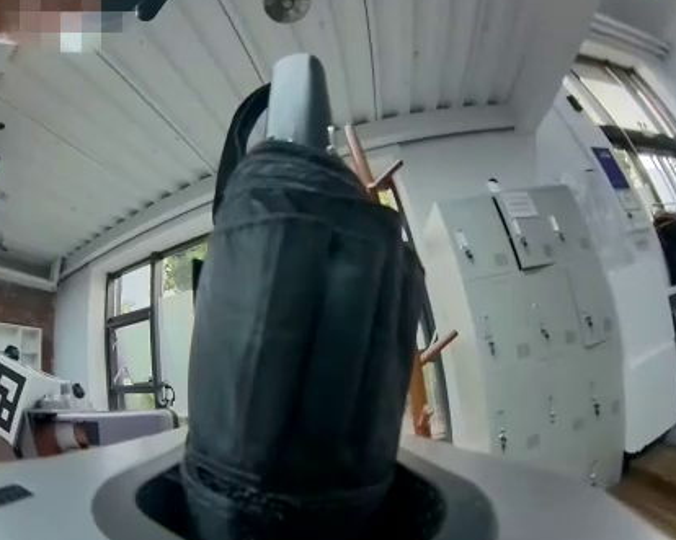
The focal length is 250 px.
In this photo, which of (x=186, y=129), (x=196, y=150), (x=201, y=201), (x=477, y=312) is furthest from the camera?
(x=201, y=201)

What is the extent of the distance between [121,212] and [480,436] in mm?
3550

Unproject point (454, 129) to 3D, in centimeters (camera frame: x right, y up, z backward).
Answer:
(100.1, 118.9, -194.6)

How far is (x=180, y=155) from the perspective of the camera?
178.1cm

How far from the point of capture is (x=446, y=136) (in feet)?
6.668

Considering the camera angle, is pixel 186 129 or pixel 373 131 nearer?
pixel 186 129

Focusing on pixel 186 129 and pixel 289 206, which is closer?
pixel 289 206

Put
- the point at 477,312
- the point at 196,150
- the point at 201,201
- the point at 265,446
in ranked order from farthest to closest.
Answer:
the point at 201,201 > the point at 196,150 > the point at 477,312 > the point at 265,446

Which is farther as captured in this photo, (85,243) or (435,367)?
(85,243)

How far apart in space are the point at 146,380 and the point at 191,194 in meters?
2.075

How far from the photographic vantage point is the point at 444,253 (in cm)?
135.4

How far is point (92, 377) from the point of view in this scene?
177.6 cm

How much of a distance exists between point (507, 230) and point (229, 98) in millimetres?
1934

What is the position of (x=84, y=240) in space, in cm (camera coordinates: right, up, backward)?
(-311.2, 49.6, -213.9)

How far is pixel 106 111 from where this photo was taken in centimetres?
116.7

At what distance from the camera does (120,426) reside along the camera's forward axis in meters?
0.130

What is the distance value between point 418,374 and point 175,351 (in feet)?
8.111

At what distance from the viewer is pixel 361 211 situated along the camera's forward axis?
65 mm

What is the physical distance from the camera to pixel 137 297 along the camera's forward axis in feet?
7.592

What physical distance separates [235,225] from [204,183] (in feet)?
8.073

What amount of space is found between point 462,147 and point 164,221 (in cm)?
283.2

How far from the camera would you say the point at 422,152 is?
1.995 meters

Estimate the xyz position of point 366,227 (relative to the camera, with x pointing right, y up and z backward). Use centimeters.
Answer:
(0.7, 1.1, -6.5)
